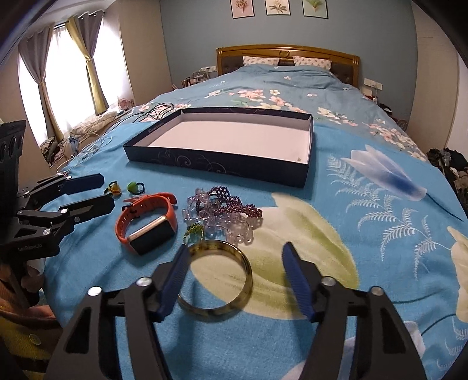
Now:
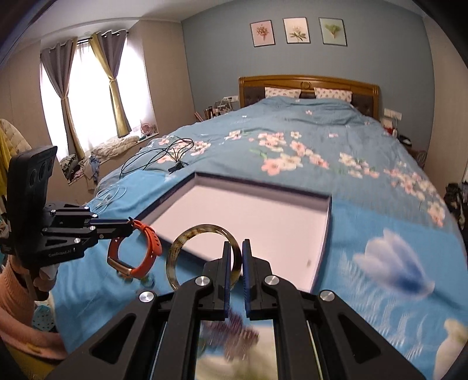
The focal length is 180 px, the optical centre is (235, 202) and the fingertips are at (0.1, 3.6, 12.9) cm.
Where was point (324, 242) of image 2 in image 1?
[310, 146]
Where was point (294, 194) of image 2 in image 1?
[277, 116]
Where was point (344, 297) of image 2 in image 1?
[340, 184]
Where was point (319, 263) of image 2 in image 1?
[309, 158]
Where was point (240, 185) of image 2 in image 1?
[227, 114]
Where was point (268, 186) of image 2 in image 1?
[253, 111]
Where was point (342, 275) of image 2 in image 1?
[333, 169]
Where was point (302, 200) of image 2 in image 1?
[285, 121]
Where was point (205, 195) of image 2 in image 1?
[193, 126]
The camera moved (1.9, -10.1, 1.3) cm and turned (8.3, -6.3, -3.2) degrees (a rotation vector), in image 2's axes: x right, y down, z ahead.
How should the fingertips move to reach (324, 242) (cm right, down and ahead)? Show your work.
Match in image 1: (310, 146)
Lens distortion: too large to triangulate
Depth by eye ≈ 21.6 cm
Right of the camera ≈ 11.9 cm
Down from the camera ≈ 5.3 cm
From the fingertips = (right, down, depth) - fingertips = (11.9, 5.3, 21.6) - (0.1, 3.6, 12.9) = (11.8, 1.7, 8.7) cm
Would closing now pinch that exact spot? no
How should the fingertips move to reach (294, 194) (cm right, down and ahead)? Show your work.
Match in image 1: (277, 116)
Lens distortion: too large to triangulate
Depth by eye ≈ 31.3 cm
Right of the camera ≈ 10.6 cm
Down from the camera ≈ -1.5 cm
From the fingertips = (right, down, depth) - fingertips = (10.6, -1.5, 31.3) - (0.1, 3.6, 12.9) = (10.5, -5.1, 18.4) cm
Would closing now pinch that exact spot? no
